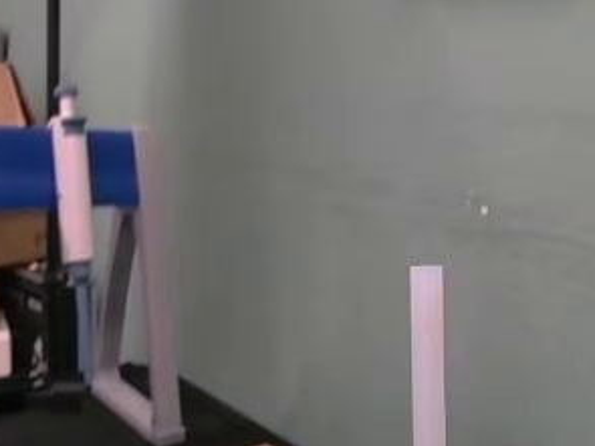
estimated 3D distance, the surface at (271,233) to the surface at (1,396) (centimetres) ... 75
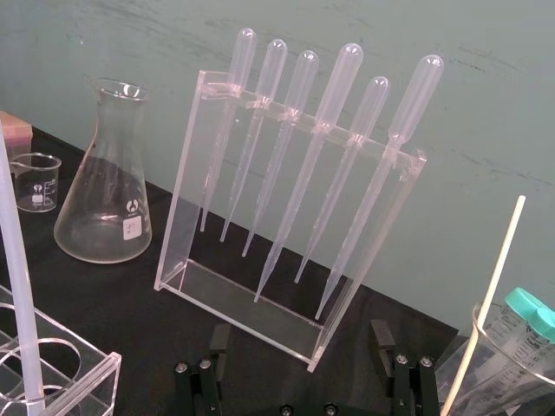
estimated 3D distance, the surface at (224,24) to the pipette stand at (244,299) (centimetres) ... 53
